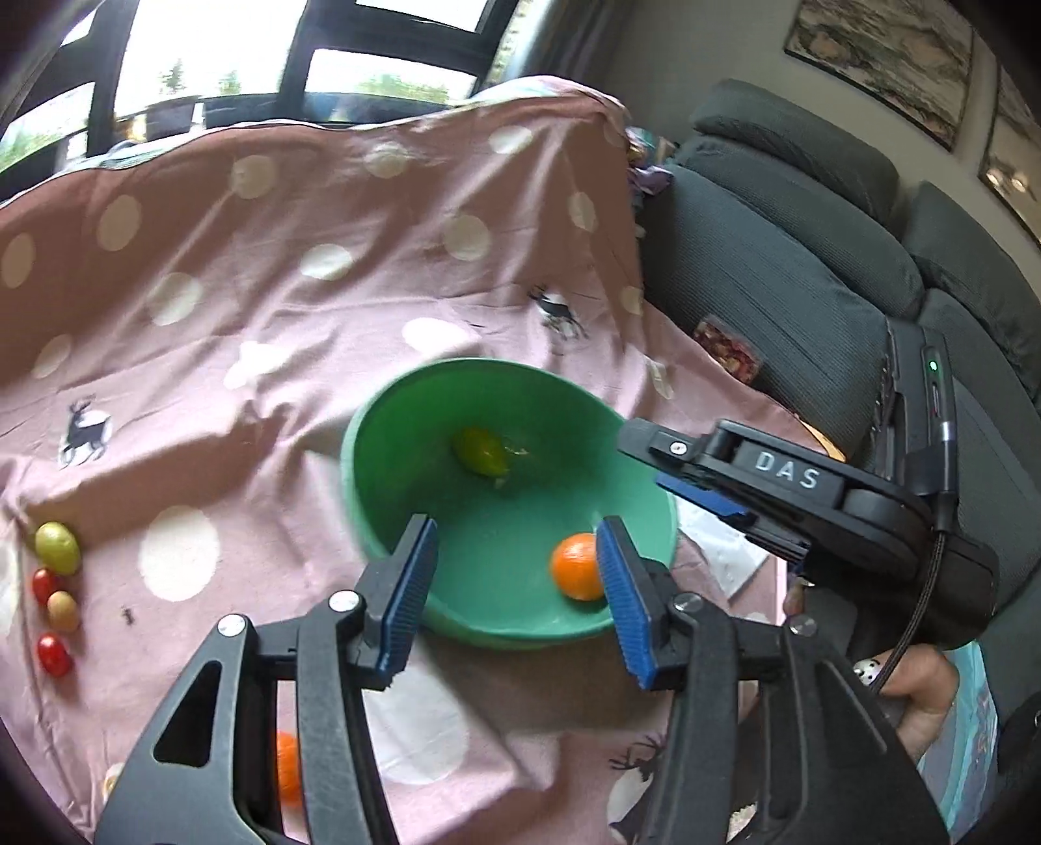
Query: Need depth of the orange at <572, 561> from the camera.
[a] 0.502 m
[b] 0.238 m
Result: [b] 0.238 m
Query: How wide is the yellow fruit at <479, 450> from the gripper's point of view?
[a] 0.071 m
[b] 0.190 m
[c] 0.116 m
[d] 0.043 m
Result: [d] 0.043 m
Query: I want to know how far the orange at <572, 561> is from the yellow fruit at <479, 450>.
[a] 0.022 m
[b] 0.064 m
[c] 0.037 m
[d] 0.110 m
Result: [d] 0.110 m
